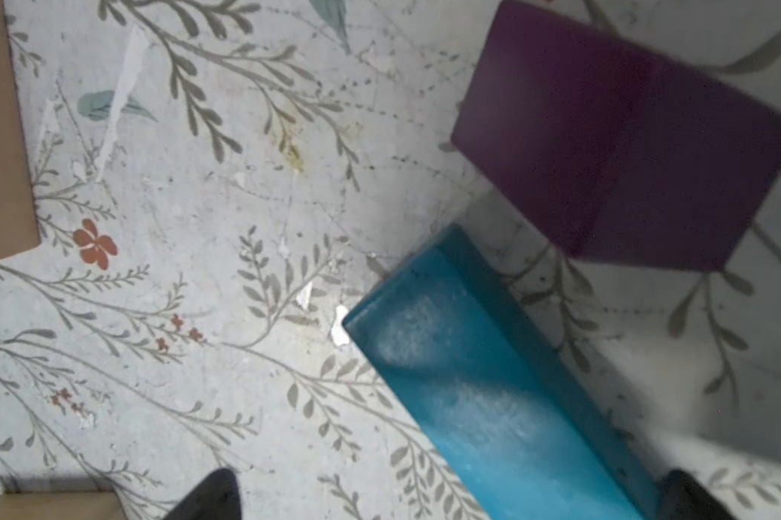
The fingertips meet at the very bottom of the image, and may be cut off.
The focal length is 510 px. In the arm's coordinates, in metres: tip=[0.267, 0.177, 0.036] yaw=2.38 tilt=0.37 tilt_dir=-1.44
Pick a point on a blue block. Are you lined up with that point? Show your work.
Blue block: pixel (453, 343)
Where the gripper would land: (463, 448)
Offset right in the picture ≈ -0.002 m
Offset up in the picture ≈ 0.023 m
Picture right, in the arm's axes = (cos(yaw), sin(yaw)) = (cos(2.38), sin(2.38)) = (-0.724, 0.690)
Picture up, in the arm's axes = (-sin(yaw), cos(yaw)) = (-0.690, -0.724)
Move = offset right * picture right + offset up * picture up = -0.002 * (-0.724, 0.690) + 0.023 * (-0.690, -0.724) = (-0.014, -0.018) m
Goal = tip + move = (0.267, 0.177) + (-0.014, -0.018) = (0.253, 0.159) m
Length of the move = sqrt((-0.014)^2 + (-0.018)^2) = 0.023 m
Lined up (within 0.02 m)? 0.023 >= 0.02, so no
